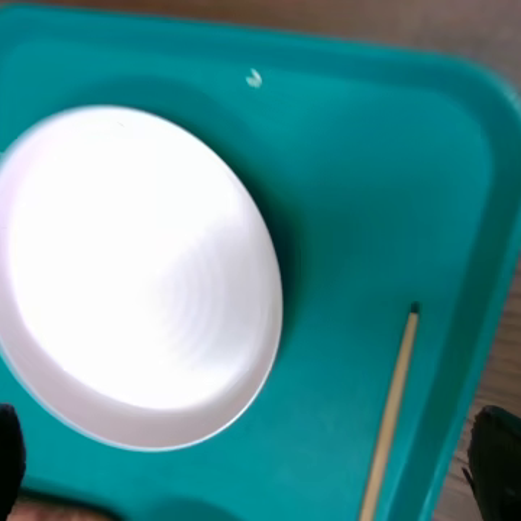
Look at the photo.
> Does the end effector have to travel left to line up with the wooden chopstick located at column 398, row 382? Yes or no?
No
> I need to point straight at the teal tray located at column 375, row 143. How much left/right, how much up/down?
Right: 0.058 m; up: 0.030 m
